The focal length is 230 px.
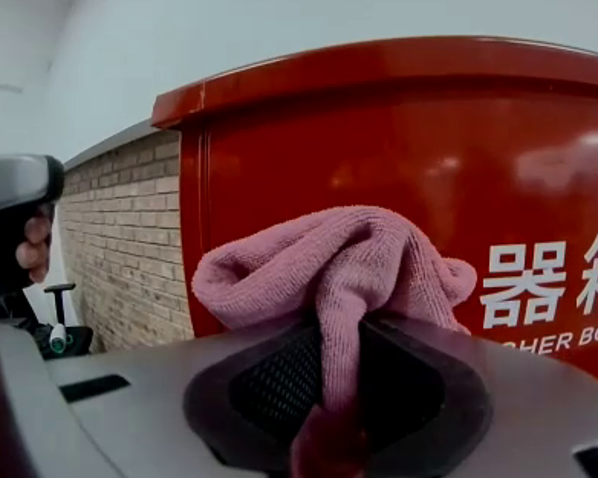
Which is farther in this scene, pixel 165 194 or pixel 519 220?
pixel 165 194

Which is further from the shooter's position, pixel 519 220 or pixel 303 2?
pixel 303 2

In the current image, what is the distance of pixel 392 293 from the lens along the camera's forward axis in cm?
9.4

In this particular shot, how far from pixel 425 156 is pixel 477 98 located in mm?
35

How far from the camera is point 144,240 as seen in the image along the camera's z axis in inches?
32.83

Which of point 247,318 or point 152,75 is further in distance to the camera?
point 152,75

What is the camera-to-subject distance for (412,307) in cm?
9.0

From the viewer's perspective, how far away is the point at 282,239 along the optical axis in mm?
100

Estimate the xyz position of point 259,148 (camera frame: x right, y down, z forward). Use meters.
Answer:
(-0.021, -0.044, 0.109)

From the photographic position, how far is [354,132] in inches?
3.51

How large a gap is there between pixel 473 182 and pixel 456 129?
0.077 feet

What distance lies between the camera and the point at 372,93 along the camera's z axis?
0.268ft

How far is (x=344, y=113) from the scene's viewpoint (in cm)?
8.9

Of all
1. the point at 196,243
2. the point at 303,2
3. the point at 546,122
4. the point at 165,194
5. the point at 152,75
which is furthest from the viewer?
the point at 165,194

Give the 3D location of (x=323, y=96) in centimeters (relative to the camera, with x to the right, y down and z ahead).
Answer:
(0.9, -6.3, 9.0)

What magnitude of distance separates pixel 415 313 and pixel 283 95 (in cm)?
11.3

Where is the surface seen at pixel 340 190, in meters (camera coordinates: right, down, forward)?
(0.018, -0.021, 0.097)

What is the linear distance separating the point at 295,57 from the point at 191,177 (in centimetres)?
8.9

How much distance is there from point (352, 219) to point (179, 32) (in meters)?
0.701

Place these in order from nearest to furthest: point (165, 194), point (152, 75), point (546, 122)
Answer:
point (546, 122) < point (152, 75) < point (165, 194)

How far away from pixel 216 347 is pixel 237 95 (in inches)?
4.23

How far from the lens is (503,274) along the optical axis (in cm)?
7.6

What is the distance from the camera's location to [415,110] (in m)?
0.077
